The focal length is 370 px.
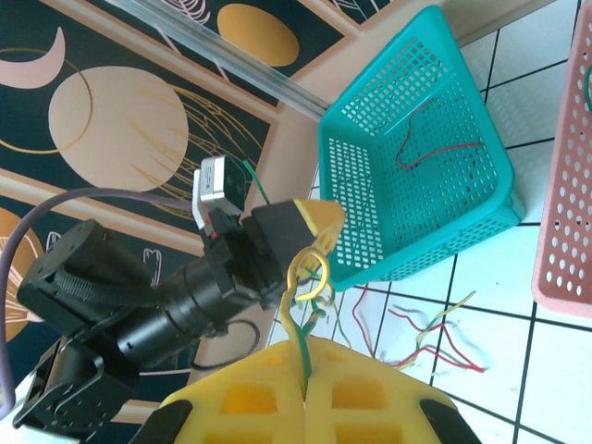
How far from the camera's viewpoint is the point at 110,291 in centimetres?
24.5

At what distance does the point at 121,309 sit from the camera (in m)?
0.258

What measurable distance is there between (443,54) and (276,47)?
1.210ft

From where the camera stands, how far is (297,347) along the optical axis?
83mm

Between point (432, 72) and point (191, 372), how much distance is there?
28.76 inches

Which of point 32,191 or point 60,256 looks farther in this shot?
point 32,191

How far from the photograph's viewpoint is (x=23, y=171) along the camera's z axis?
63.4 centimetres

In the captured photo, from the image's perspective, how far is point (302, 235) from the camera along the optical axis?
0.867 feet

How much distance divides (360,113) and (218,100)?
1.134 feet

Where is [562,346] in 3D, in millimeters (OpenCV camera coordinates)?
(244, 110, 331)

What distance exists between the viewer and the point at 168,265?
2.478 ft

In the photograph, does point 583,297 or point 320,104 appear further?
point 320,104

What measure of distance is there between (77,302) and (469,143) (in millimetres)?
481

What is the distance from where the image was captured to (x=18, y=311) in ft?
1.942

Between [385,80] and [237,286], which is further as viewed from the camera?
[385,80]

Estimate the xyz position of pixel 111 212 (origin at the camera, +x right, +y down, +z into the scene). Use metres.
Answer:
(-0.357, -0.026, 0.704)

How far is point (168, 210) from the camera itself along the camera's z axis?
75.8 cm
